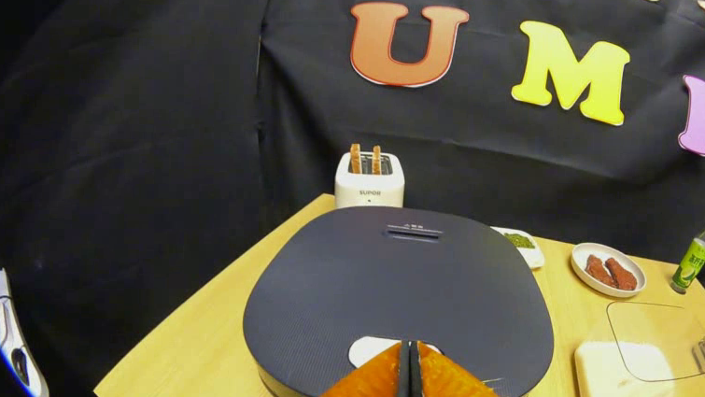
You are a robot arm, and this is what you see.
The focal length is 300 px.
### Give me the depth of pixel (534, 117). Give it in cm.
61.7 centimetres.

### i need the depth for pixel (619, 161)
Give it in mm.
557 millimetres.

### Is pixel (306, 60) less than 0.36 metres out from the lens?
No.

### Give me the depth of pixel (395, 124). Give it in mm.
731 millimetres.

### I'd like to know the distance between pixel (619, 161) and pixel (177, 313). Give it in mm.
1060 millimetres.

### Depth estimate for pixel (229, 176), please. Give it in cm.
83.4 centimetres.

